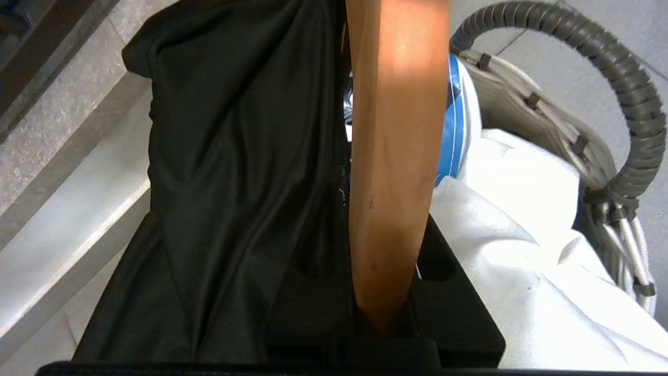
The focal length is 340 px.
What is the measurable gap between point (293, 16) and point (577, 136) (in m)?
0.239

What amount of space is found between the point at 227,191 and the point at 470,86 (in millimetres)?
199

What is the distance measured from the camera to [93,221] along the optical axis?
678 millimetres

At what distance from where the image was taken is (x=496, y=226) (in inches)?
7.82

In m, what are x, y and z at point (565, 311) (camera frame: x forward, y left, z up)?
(0.171, -0.118, -0.062)

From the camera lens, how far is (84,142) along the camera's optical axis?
0.510 meters

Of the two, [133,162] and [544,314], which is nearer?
[544,314]

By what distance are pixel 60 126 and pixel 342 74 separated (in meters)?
0.478

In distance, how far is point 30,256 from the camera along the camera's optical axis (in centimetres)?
64.6

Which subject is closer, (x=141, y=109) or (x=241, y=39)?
(x=241, y=39)

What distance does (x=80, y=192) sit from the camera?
603 millimetres

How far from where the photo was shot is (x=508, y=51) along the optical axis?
58.2 cm

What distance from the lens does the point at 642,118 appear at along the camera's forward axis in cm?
17.4

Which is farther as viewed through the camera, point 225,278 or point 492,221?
point 225,278

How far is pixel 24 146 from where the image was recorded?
51.5 centimetres

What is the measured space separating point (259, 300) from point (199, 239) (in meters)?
0.077

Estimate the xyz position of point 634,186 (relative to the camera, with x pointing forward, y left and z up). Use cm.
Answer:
(19.0, -17.0, 0.2)
